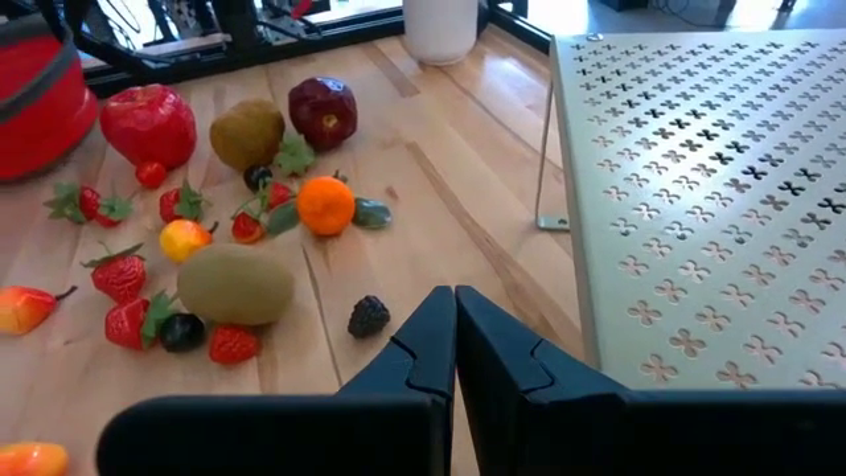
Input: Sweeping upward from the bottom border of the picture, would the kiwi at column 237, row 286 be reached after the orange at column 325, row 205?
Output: no
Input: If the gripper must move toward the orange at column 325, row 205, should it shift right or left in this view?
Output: left
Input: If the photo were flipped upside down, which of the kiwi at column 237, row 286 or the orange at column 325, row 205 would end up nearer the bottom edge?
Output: the orange
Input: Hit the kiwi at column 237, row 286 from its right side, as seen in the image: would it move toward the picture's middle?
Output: no
